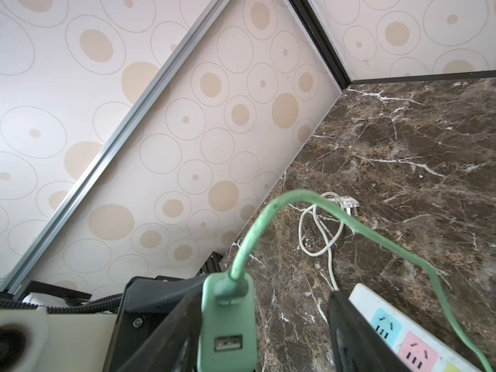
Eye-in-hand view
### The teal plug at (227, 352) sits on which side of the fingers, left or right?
Left.

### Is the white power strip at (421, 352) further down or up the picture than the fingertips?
Down.

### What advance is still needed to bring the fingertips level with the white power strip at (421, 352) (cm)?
8.4 cm.

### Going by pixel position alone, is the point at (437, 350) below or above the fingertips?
Below.

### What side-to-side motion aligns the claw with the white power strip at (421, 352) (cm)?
Right: 19.4 cm.

